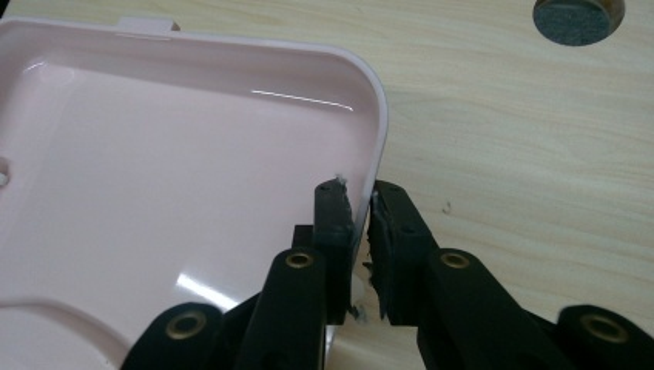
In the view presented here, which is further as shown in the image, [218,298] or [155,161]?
[155,161]

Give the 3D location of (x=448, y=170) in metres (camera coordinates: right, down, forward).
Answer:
(0.077, -0.009, 0.211)

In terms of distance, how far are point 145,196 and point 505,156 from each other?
0.21 m

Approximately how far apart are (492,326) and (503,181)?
0.17m

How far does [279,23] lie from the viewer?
26.8 centimetres

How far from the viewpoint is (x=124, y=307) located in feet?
0.57

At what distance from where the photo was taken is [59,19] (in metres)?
0.34

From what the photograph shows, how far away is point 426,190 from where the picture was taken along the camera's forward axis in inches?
8.35

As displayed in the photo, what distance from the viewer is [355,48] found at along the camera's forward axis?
246 millimetres

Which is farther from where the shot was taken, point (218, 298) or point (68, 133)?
point (68, 133)

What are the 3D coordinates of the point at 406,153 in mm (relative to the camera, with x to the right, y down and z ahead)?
(52, -21, 220)

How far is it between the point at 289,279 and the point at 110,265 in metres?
0.16

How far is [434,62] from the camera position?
0.23m

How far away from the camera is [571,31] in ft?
0.70

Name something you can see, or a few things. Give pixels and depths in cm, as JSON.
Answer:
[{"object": "table", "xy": [523, 139], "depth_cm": 20.3}]

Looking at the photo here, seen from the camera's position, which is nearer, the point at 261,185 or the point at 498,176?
the point at 261,185

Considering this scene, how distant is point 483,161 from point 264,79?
139mm

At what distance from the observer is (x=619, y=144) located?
190 millimetres
